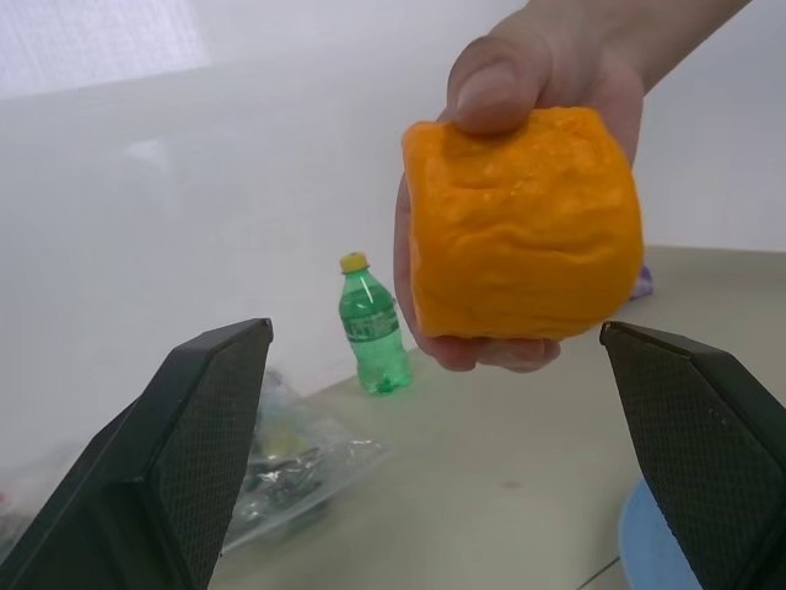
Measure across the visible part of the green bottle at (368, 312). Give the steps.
Actual size ≈ 16.5 cm
Edge pixels: (351, 255), (392, 391)
Apparent size = √((392 − 351)² + (391 − 255)²) = 142 px
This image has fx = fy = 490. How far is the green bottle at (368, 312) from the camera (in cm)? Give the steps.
Distance = focal length × actual size ÷ apparent size = 490 × 16.5 ÷ 142 = 56.9 cm
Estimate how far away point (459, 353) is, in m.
0.140
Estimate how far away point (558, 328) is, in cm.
11.9
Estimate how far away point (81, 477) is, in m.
0.058
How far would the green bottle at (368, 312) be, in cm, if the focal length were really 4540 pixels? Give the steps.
Distance = focal length × actual size ÷ apparent size = 4540 × 16.5 ÷ 142 = 527.5 cm
